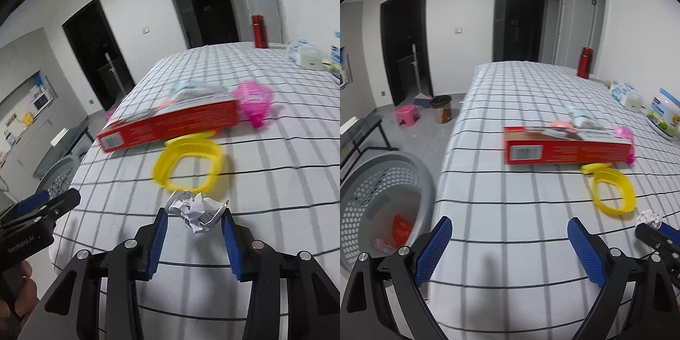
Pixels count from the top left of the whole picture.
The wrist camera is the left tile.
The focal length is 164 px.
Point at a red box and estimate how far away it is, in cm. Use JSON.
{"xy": [172, 125], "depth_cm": 20.2}
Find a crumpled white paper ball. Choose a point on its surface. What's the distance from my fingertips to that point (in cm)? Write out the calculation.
Where the fingertips would meet: at (195, 221), depth ≈ 12.9 cm
Crumpled white paper ball: at (199, 213), depth ≈ 10.6 cm
Forward = object depth - fingertip depth = 10.6 - 12.9 = -2.3 cm
Right of the fingertips ≈ 0.2 cm
Down from the fingertips ≈ -1.2 cm
Distance = sqrt(forward^2 + right^2 + down^2) = sqrt((-2.3)^2 + 0.2^2 + (-1.2)^2) = 2.6 cm
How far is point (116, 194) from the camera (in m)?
0.192
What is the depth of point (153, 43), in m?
1.596
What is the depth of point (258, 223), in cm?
13.1
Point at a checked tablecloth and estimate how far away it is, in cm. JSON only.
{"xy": [312, 165], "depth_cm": 14.9}
